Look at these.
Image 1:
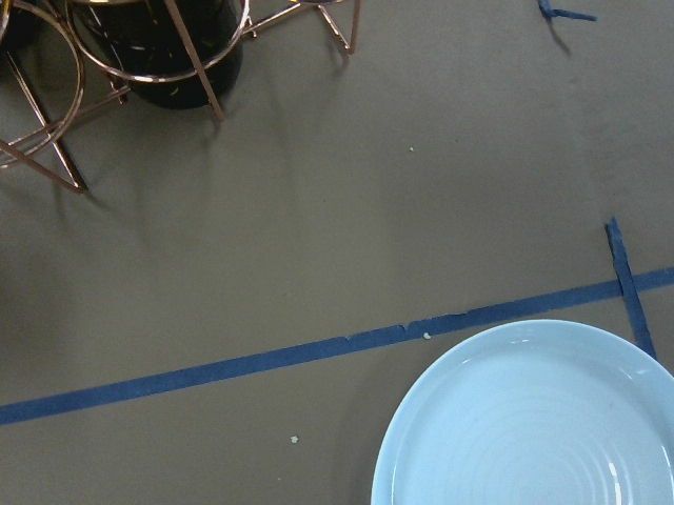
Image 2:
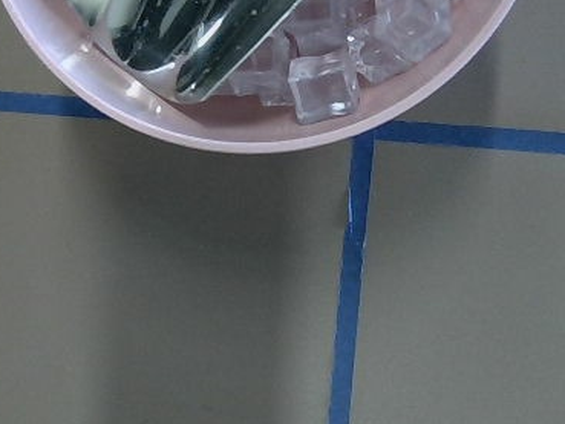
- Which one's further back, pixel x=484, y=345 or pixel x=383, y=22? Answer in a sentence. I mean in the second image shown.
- Pixel x=484, y=345 is further.
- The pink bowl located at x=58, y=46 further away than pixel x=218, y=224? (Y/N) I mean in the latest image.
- N
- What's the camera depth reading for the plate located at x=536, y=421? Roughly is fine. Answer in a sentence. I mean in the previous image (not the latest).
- I'd estimate 268 millimetres.
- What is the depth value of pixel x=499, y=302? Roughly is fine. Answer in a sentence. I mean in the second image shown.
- I'd estimate 328 millimetres.
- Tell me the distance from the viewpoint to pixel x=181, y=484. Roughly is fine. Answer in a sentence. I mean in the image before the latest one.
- It's 250 millimetres away.
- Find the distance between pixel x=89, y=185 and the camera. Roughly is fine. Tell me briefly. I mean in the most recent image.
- About 345 millimetres.
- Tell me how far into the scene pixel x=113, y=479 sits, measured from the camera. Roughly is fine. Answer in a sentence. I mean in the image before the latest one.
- The camera is 249 millimetres from pixel x=113, y=479.
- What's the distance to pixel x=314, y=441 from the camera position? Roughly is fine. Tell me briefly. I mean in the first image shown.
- Roughly 259 millimetres from the viewpoint.
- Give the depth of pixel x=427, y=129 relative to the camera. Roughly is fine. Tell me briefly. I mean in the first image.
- About 293 millimetres.
